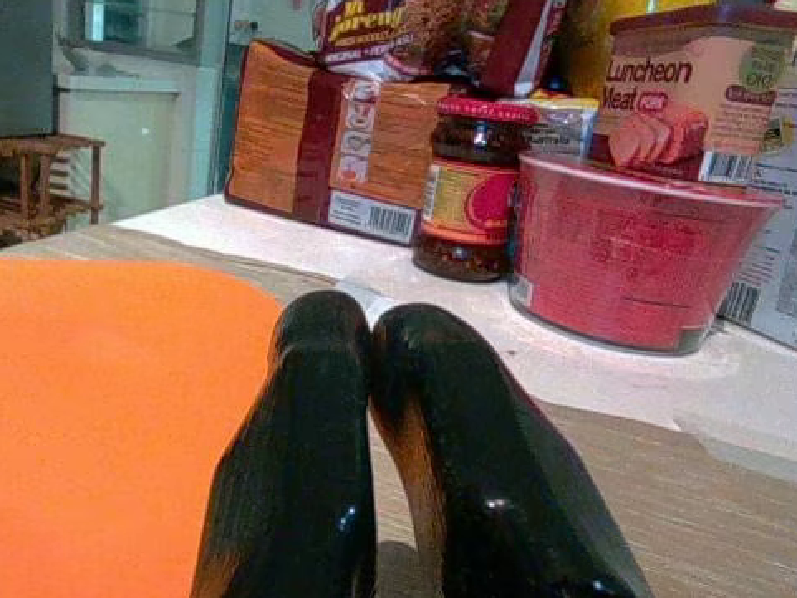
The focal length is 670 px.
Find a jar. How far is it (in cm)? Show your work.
Location: (481, 136)
Edges: (458, 279), (489, 101)
Apparent size = √((489 - 458)² + (279 - 101)²) = 181 px
Actual size ≈ 10.8 cm
Distance from the camera = focal length × actual size / apparent size = 670 × 10.8 / 181 = 40.0 cm
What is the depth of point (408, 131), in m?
0.455
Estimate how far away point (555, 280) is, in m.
0.345
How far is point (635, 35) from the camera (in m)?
0.341
